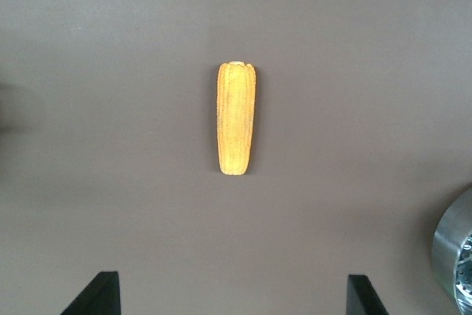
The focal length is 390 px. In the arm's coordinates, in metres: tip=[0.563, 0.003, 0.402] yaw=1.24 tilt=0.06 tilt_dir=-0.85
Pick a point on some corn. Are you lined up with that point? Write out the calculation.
Corn: pixel (236, 76)
Spot straight below the gripper: (261, 136)
Gap right in the picture ≈ -0.030 m
Gap up in the picture ≈ 0.086 m
Picture right, in the arm's axes = (cos(yaw), sin(yaw)) = (cos(1.24), sin(1.24)) = (0.325, 0.946)
Picture up, in the arm's axes = (-sin(yaw), cos(yaw)) = (-0.946, 0.325)
Move = gap right · picture right + gap up · picture up = -0.030 · (0.325, 0.946) + 0.086 · (-0.946, 0.325) = (-0.091, 0.000) m
Target = tip + move = (0.563, 0.003) + (-0.091, 0.000) = (0.472, 0.003) m
Distance to move = √((-0.091)² + 0.000²) = 0.091 m
Lined up (within 0.02 m)? 0.091 ≥ 0.02, so no
